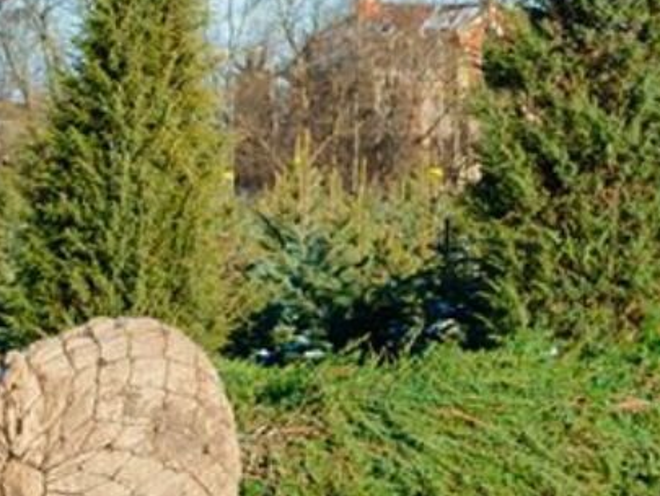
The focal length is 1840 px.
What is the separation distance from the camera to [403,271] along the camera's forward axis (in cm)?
1364

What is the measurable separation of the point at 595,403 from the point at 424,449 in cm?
94

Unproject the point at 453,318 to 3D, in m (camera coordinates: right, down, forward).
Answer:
(0.75, 0.43, 11.21)

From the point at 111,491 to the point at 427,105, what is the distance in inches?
1320

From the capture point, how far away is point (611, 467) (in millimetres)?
8235

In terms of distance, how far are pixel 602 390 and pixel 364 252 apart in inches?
207

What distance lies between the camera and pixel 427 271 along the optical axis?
11.5m

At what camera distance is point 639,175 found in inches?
407

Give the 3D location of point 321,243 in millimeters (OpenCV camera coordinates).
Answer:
(-52, -28, 12417)

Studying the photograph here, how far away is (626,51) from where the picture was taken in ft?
34.2

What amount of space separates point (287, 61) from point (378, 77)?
3.71 m

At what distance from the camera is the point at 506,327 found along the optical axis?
33.6ft

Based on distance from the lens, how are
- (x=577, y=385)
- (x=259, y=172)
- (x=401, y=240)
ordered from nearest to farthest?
(x=577, y=385) → (x=401, y=240) → (x=259, y=172)

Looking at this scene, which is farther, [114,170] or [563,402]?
[114,170]

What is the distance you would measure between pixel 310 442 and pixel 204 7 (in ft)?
12.9

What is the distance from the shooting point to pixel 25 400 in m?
7.28

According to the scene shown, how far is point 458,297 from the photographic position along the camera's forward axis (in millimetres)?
11293

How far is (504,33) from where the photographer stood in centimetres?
1063

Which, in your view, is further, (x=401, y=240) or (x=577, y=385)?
(x=401, y=240)

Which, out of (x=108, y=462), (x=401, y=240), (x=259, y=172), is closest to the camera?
(x=108, y=462)

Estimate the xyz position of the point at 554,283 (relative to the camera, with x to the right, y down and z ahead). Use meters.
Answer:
(1.25, 0.20, 10.24)

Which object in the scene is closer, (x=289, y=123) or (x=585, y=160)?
(x=585, y=160)

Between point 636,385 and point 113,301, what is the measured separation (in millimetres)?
3354
